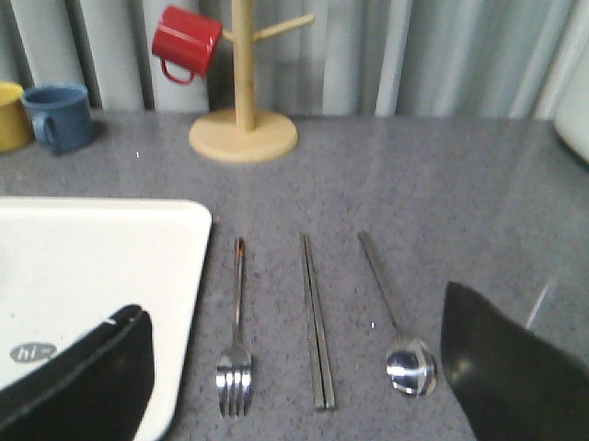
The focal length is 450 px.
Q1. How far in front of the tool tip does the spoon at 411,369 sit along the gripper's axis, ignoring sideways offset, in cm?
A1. 17.8 cm.

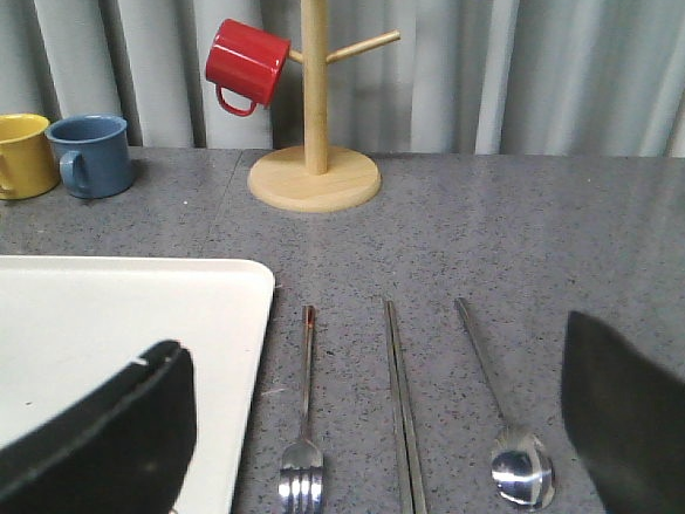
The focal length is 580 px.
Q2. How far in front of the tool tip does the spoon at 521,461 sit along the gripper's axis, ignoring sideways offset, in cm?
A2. 17.8 cm.

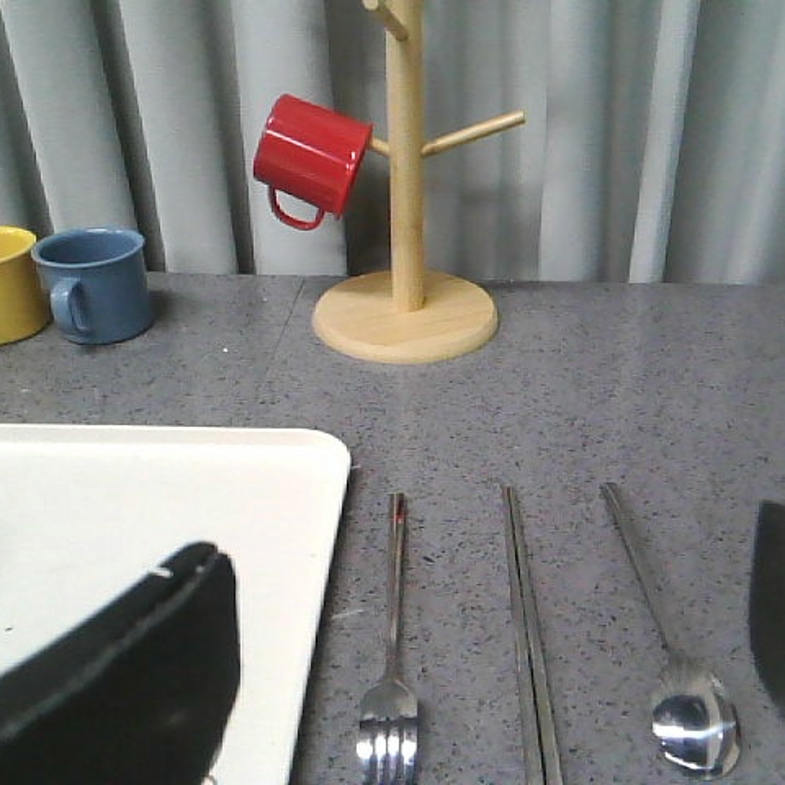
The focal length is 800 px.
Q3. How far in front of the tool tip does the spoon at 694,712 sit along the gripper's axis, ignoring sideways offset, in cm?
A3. 17.9 cm.

